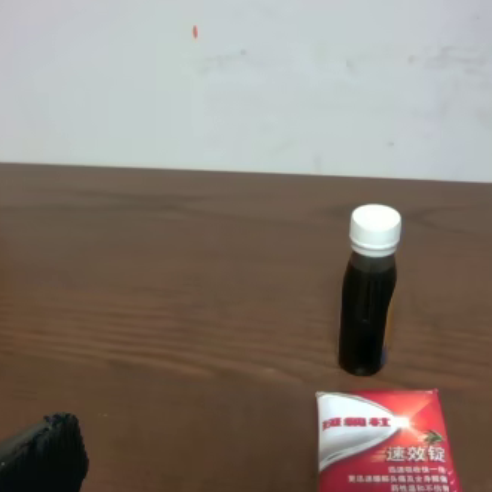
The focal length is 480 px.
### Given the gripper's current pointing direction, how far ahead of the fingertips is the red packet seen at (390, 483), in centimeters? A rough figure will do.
9 cm in the pointing direction.

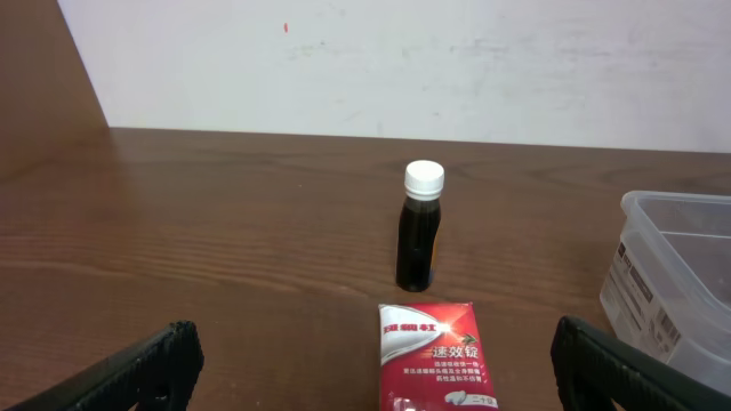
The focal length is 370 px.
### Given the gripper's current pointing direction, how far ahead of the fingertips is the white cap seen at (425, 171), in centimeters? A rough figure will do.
19 cm in the pointing direction.

